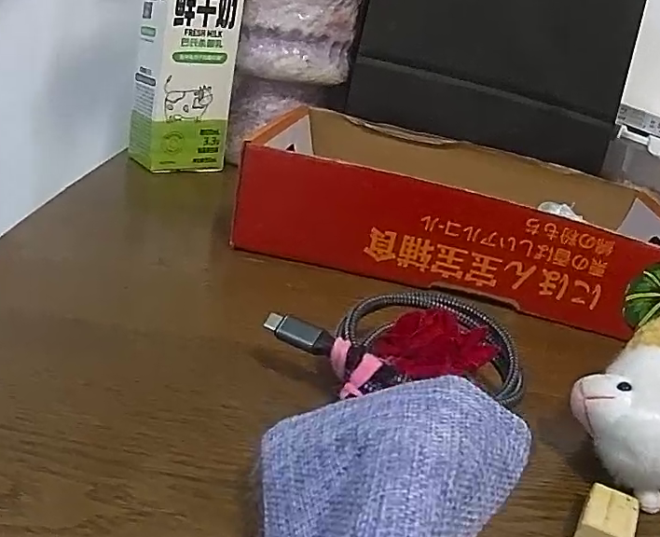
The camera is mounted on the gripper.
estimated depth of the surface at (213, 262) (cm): 42.2
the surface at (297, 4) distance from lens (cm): 58.8
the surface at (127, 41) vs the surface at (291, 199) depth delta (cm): 29.8
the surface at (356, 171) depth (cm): 41.4
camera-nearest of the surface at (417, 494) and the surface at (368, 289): surface at (417, 494)
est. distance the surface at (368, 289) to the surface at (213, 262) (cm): 9.6
